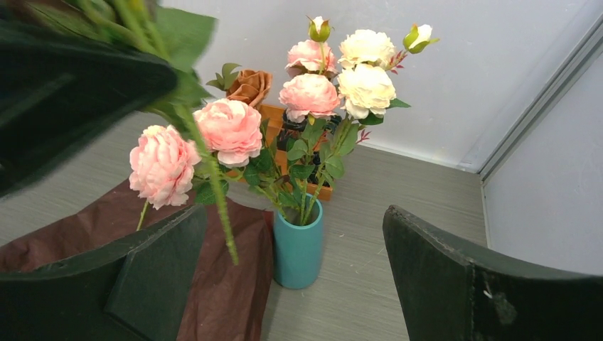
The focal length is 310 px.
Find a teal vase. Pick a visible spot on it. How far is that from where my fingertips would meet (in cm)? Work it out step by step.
Where the fingertips would meet: pixel (291, 211), depth ≈ 14.9 cm
Teal vase: pixel (298, 239), depth ≈ 48.0 cm
Ahead = object depth - fingertip depth = 48.0 - 14.9 = 33.1 cm
Right of the fingertips ≈ 0.4 cm
Down from the fingertips ≈ 8.4 cm
Distance = √(ahead² + right² + down²) = √(33.1² + 0.4² + 8.4²) = 34.2 cm
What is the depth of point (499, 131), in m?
0.759
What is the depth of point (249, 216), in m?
0.683
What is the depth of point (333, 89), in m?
0.393
